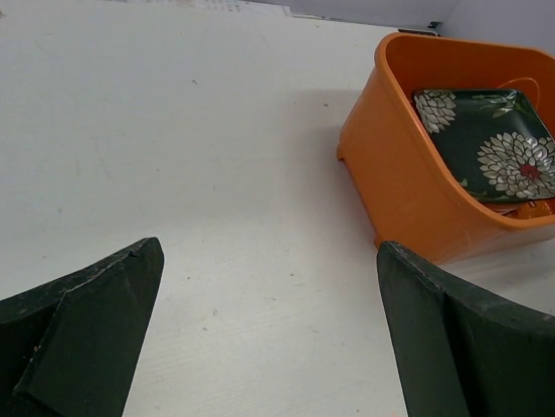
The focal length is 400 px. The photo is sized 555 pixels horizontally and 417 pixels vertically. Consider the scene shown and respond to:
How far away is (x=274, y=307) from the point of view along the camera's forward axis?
0.424 metres

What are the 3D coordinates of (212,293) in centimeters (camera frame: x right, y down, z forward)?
(-6.7, 8.8, 41.0)

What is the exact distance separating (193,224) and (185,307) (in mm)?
95

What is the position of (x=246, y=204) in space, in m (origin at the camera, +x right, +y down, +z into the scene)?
(-0.037, -0.004, 0.479)

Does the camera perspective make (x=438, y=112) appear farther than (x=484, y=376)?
Yes

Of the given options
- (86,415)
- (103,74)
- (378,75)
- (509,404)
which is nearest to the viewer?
(509,404)

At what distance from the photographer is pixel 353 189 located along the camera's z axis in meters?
0.546

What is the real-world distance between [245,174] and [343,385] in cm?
26.7

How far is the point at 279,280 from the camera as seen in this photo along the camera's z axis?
1.449 feet

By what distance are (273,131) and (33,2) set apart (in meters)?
0.374

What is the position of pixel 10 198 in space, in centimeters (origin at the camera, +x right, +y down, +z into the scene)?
(-26.8, -1.0, 39.5)

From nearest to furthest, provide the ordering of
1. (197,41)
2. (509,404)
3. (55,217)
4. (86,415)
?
(509,404) < (86,415) < (55,217) < (197,41)

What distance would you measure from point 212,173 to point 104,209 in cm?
13.1

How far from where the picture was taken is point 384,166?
455mm

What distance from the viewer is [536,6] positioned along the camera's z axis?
2.410 feet

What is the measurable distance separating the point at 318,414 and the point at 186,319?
0.158m

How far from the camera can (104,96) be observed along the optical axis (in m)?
0.495

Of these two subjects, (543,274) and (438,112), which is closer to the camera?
(438,112)

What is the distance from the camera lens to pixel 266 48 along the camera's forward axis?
2.122ft

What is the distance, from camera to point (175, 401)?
0.351 m

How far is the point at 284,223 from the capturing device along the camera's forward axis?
0.483m

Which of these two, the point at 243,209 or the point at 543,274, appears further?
the point at 543,274

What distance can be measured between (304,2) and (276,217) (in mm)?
499
